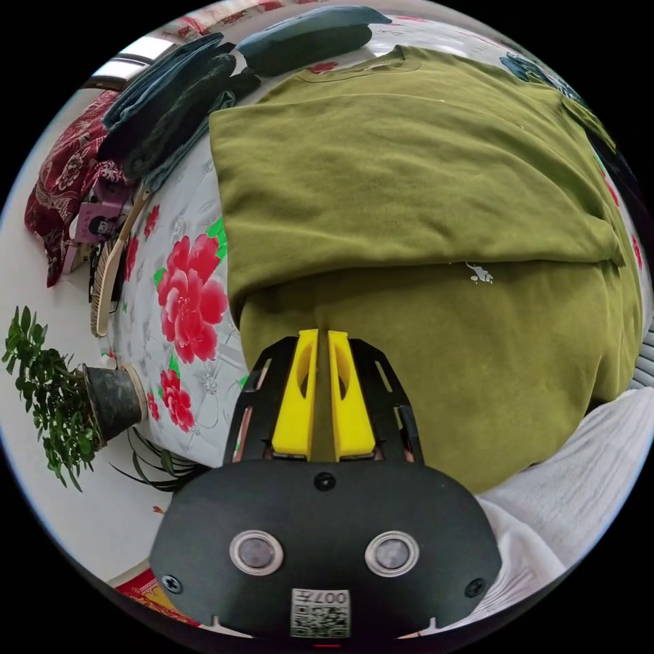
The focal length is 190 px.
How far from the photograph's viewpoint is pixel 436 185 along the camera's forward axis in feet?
0.492

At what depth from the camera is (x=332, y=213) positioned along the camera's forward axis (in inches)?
7.34

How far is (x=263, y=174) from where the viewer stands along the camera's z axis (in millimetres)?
186

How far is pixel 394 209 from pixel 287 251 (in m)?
0.120

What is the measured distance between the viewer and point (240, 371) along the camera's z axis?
27.5 centimetres

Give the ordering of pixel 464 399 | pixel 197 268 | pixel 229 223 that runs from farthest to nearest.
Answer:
pixel 197 268 → pixel 229 223 → pixel 464 399

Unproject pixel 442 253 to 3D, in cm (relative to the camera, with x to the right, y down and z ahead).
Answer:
(11.0, -7.5, 15.7)

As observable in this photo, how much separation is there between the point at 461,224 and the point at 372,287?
0.116m

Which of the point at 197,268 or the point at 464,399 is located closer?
the point at 464,399

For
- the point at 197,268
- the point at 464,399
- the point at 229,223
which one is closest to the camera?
the point at 464,399

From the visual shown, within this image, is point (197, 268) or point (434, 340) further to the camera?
point (197, 268)

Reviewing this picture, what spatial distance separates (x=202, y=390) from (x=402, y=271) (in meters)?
0.393

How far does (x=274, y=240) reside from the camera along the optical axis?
18.2 cm

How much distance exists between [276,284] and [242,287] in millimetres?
38

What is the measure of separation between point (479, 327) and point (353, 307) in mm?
136

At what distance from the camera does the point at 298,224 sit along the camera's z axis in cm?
19.0

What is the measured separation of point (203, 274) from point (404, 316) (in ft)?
1.053

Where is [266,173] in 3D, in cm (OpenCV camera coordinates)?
(-8.1, -20.2, 18.6)

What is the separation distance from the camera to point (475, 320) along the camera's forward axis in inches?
6.34

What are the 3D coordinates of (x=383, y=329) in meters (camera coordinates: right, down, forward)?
(0.057, -0.002, 0.195)

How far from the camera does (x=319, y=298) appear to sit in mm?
206

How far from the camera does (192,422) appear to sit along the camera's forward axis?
34.2 cm
